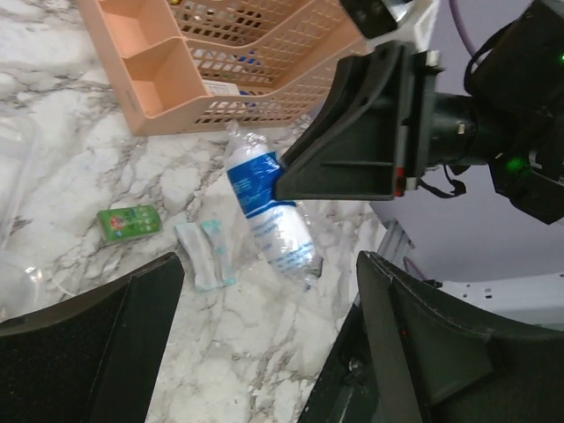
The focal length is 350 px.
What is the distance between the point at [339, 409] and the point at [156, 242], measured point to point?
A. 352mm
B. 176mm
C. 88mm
A
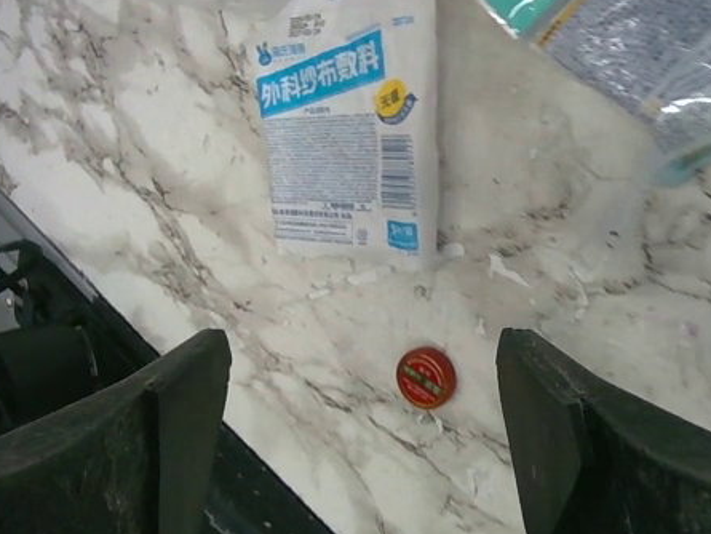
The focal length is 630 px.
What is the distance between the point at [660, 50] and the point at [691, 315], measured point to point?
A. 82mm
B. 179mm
A
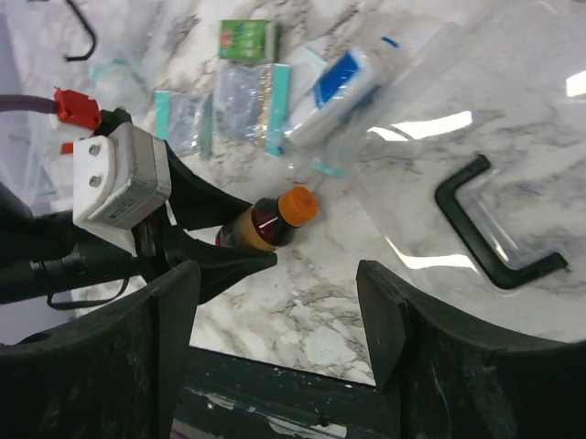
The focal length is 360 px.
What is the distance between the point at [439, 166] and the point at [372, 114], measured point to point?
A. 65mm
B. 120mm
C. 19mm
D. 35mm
A
